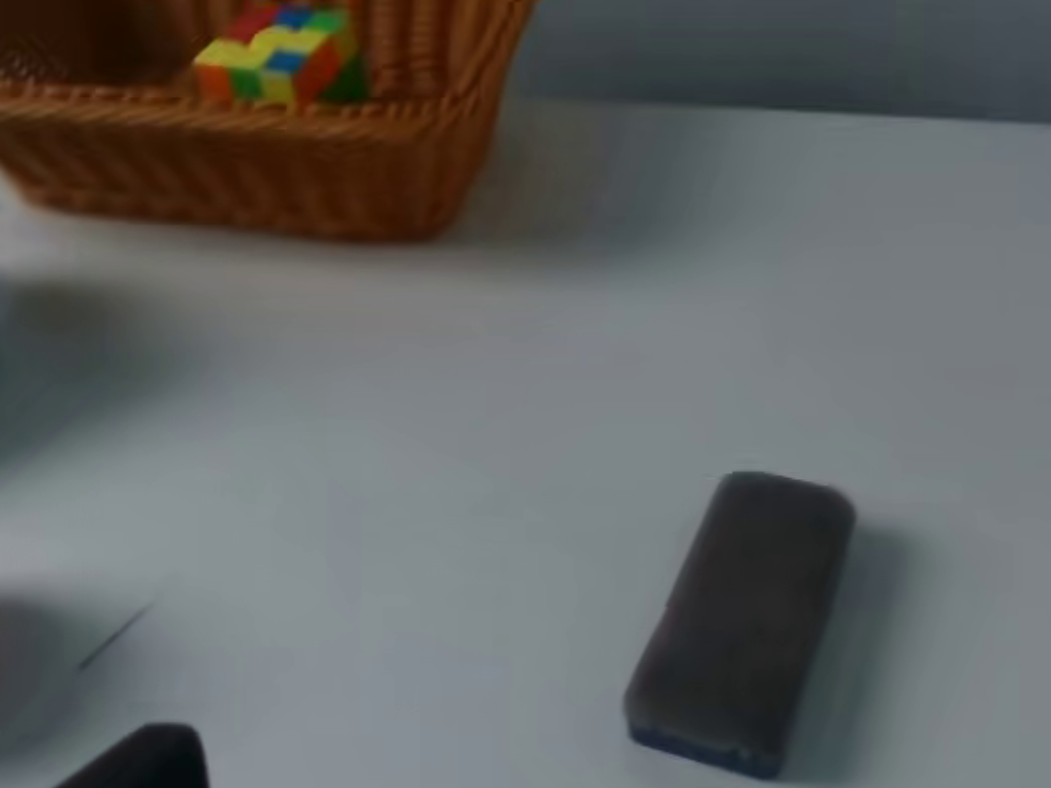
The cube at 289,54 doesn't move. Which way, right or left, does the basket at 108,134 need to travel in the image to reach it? right
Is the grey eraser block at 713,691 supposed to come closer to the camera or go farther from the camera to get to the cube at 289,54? farther
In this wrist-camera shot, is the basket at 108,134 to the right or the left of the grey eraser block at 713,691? left
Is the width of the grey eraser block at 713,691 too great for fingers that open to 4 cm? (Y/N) Y
